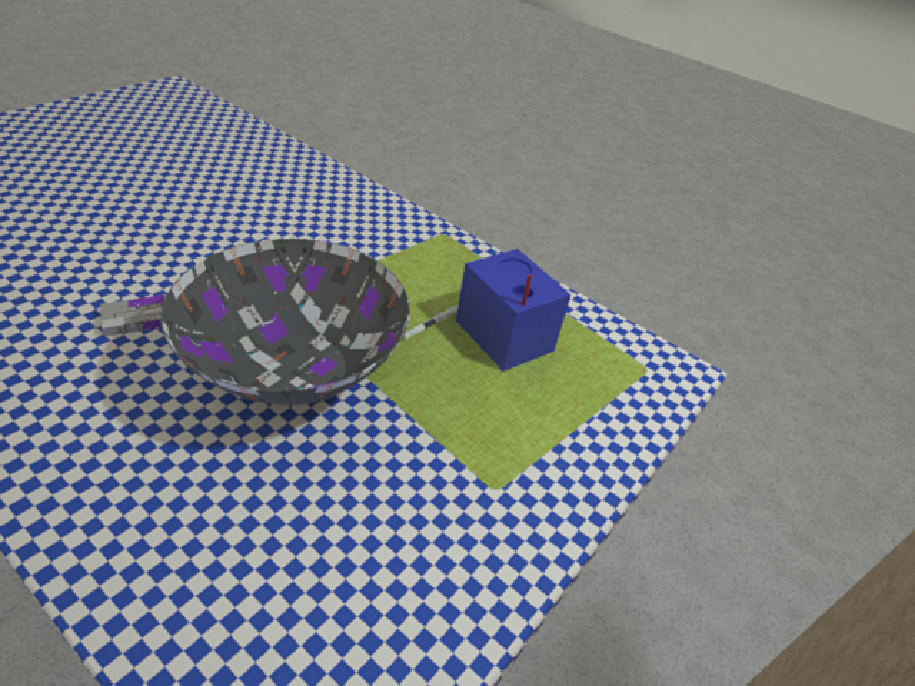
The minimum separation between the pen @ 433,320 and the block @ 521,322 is 0.3 inches.
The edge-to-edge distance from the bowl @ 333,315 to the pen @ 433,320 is 2.0 inches.
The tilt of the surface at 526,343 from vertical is 0°.
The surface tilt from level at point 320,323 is 46°.
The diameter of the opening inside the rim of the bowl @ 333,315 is 8.4 inches.
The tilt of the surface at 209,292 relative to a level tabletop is 57°.
